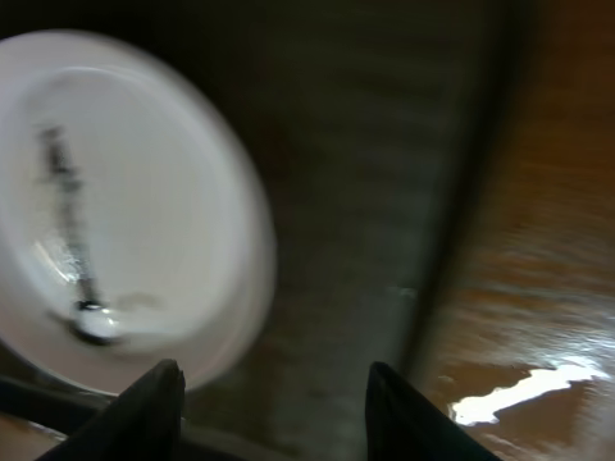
Give me the fingertip distance to the plate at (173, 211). The distance separating the plate from the fingertips is 13.5 centimeters.
